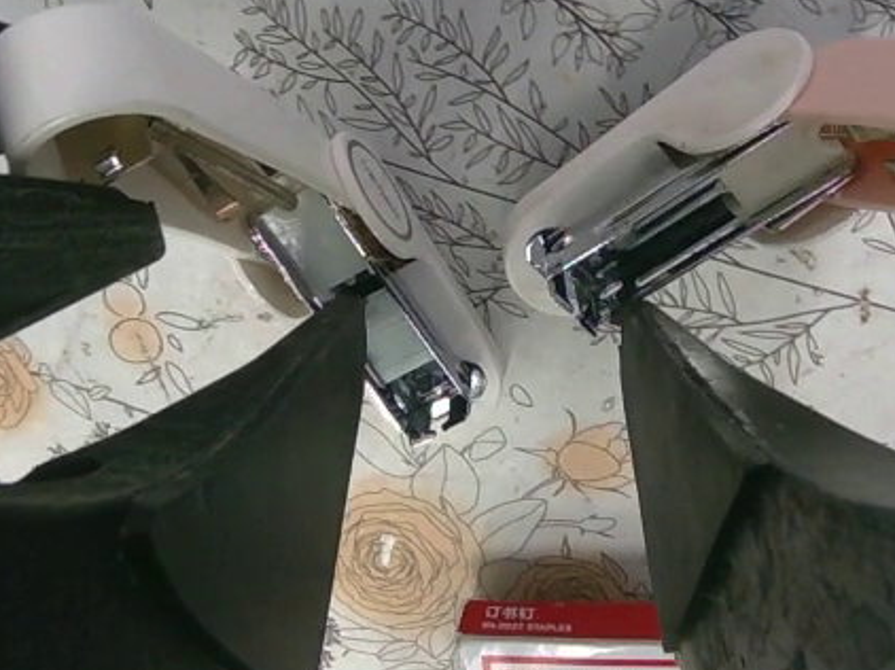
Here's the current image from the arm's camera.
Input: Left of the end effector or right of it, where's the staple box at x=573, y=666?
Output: right
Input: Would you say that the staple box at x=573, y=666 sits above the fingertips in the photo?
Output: no
